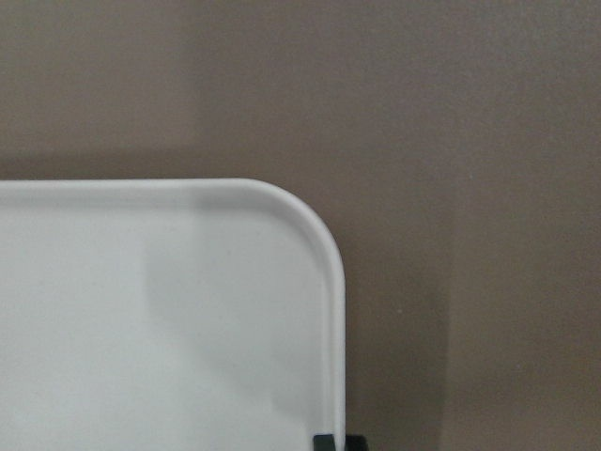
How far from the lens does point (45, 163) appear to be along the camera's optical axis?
0.634 feet

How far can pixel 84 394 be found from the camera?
0.177 metres

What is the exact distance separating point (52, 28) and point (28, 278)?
107mm

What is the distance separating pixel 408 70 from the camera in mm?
151

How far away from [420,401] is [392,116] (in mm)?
105

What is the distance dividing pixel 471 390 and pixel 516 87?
0.107m

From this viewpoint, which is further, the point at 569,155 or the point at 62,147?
the point at 62,147

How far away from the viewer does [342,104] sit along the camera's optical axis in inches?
6.22

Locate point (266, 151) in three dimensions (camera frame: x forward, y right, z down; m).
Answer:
(0.167, -0.014, -0.028)

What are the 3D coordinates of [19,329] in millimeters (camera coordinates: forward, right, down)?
(183, -119, 44)

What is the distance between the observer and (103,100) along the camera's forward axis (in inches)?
7.20

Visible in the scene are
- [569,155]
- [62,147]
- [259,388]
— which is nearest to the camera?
[569,155]

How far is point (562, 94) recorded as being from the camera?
14.0 centimetres

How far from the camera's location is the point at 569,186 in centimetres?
14.3

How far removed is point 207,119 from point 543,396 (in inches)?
6.30

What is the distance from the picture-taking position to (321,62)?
0.159 metres

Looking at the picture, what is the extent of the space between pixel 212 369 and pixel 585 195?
14.6 cm

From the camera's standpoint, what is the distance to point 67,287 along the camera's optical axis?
0.580 feet

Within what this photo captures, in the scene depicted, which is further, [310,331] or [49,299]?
[49,299]

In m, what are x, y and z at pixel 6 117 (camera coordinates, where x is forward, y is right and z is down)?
(0.197, -0.134, -0.048)

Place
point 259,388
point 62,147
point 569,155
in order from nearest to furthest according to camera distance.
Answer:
point 569,155 → point 259,388 → point 62,147

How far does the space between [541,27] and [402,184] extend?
66mm
